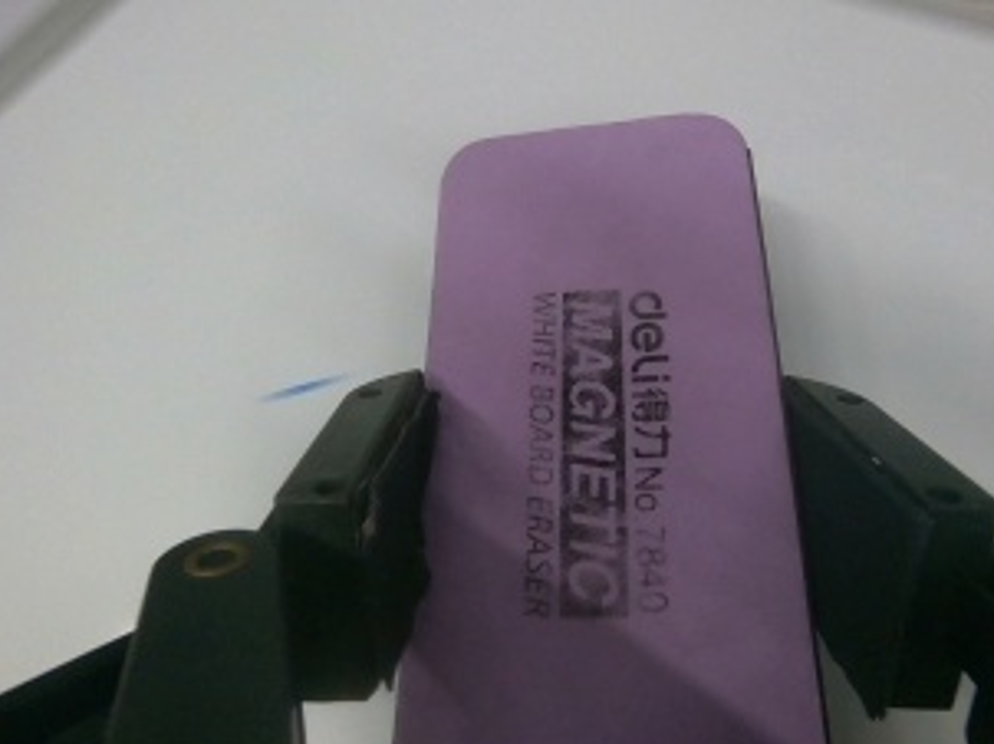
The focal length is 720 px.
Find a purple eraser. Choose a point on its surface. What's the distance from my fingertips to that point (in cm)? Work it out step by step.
Where the fingertips would meet: at (585, 436), depth ≈ 11.2 cm
Purple eraser: at (610, 669), depth ≈ 7.5 cm
Forward = object depth - fingertip depth = 7.5 - 11.2 = -3.7 cm
Right of the fingertips ≈ 0.0 cm
Down from the fingertips ≈ 2.2 cm
Total distance = √(forward² + right² + down²) = √((-3.7)² + 0.0² + 2.2²) = 4.3 cm
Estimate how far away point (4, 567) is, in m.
0.138
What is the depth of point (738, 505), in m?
0.079
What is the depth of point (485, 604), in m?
0.079
